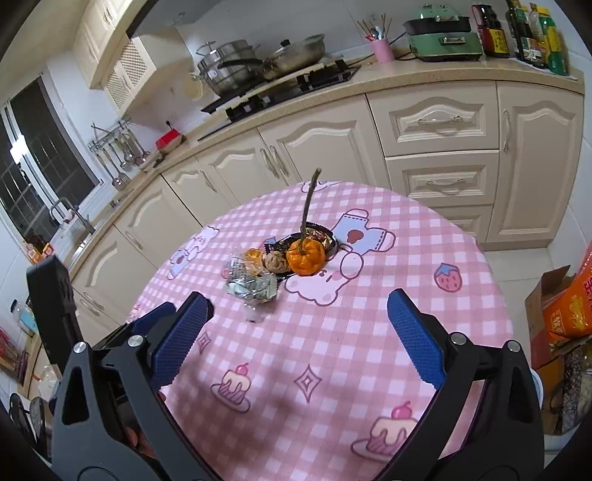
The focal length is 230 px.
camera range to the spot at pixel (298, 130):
28.5 inches
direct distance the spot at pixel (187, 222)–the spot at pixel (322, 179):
38.8 inches
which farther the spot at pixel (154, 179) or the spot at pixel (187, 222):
the spot at pixel (187, 222)
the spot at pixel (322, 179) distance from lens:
33.3 inches
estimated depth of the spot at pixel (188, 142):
54.0 inches
